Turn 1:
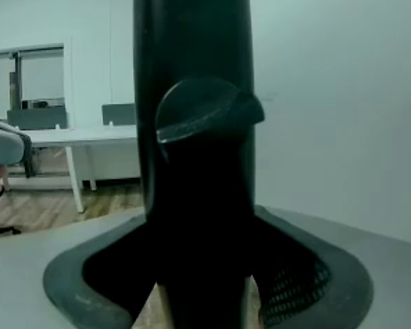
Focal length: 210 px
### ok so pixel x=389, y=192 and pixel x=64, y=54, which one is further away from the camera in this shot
pixel x=64, y=54

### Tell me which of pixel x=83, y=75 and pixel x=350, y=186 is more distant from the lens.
pixel x=83, y=75

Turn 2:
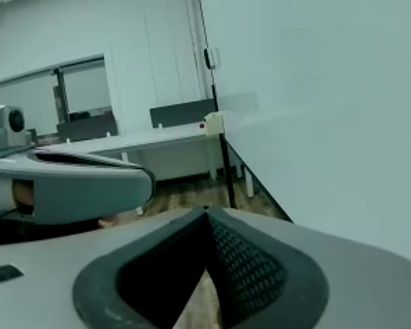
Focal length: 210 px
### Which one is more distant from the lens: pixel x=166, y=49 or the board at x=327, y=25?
pixel x=166, y=49

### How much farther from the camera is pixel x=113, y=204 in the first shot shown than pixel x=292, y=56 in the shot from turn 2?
1.86 m

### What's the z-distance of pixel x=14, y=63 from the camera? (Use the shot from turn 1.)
1.92 m

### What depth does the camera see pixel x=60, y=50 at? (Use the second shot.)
2.07 m

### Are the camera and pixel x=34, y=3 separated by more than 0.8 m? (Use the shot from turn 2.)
yes

